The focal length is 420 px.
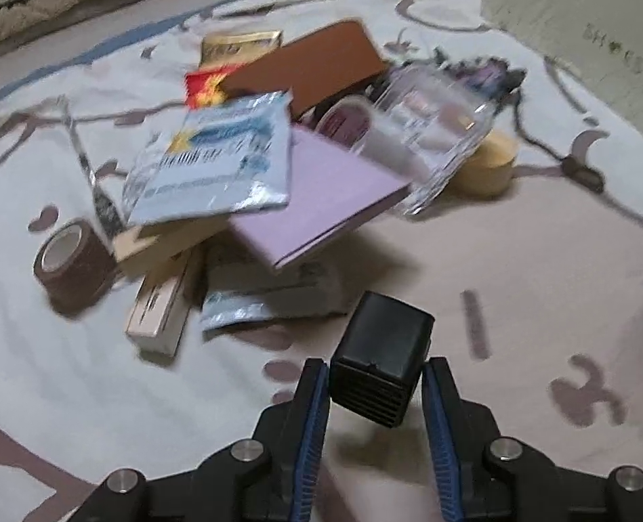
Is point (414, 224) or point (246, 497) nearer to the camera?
point (246, 497)

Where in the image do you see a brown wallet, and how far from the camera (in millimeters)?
[309,67], 221 millimeters

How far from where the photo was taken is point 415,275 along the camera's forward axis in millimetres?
184

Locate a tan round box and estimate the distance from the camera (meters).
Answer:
(488, 162), 0.195 meters

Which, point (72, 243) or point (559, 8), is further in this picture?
point (559, 8)

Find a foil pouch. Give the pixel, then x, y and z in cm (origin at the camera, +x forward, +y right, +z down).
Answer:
(214, 162), at (17.0, -4.6, -4.1)

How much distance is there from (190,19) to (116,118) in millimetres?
154

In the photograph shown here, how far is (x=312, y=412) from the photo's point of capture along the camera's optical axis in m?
0.096

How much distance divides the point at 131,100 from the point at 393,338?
302 mm

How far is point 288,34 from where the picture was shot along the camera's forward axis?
33.8 cm

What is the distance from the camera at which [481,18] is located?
0.358 m

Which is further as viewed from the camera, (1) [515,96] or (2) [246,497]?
(1) [515,96]

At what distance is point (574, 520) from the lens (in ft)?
0.187

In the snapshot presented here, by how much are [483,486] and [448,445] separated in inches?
0.54

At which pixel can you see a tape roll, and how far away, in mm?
[72,263], 180 mm

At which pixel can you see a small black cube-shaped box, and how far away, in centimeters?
(381, 358), 10.9 centimeters

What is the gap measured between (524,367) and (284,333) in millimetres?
100

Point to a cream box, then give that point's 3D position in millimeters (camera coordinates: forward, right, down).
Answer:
(634, 40), at (205, 217, -162)

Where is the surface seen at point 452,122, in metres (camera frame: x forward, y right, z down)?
(0.188, 0.062, -0.068)

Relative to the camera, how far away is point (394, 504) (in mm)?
126

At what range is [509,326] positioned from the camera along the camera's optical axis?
0.529 ft

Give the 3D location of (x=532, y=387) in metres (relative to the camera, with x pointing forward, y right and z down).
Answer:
(0.144, 0.082, 0.050)

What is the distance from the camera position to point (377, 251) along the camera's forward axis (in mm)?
194
